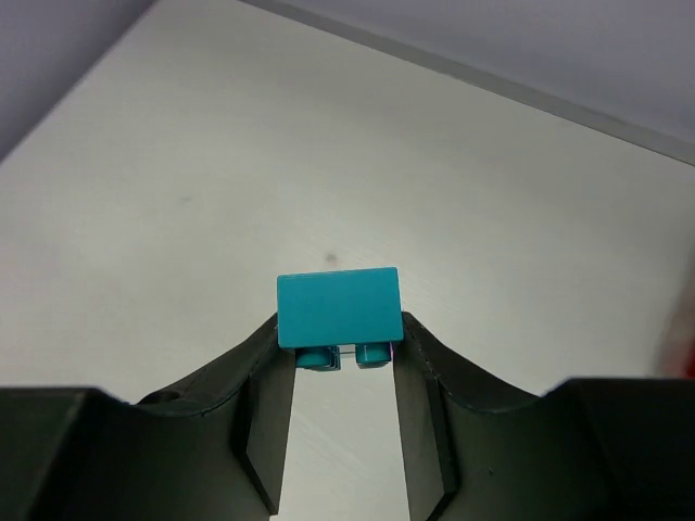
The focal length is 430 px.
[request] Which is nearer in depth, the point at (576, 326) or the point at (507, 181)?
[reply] point at (576, 326)
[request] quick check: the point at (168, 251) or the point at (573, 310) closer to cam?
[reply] point at (573, 310)
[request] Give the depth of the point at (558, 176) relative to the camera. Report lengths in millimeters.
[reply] 417
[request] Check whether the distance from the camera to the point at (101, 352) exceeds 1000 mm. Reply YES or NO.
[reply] NO
